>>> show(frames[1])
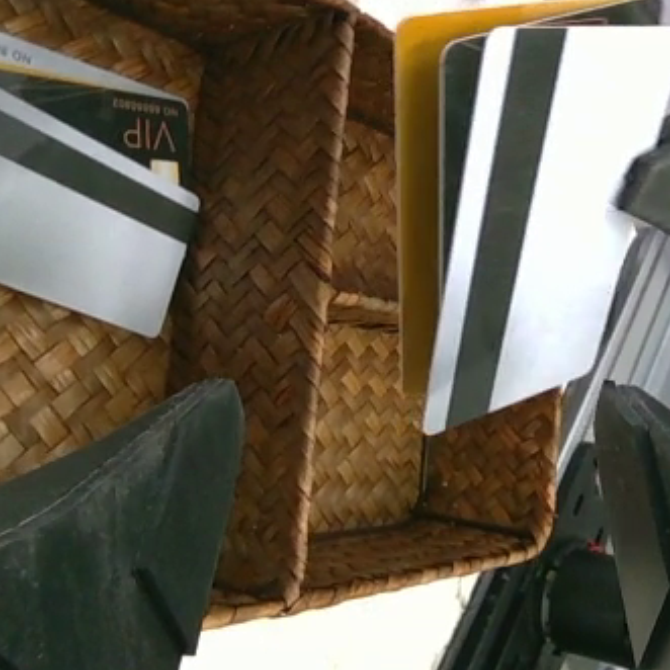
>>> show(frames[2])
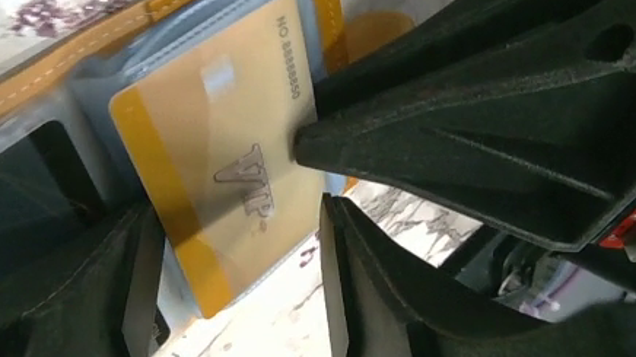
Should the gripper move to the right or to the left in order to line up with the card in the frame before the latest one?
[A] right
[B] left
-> [A] right
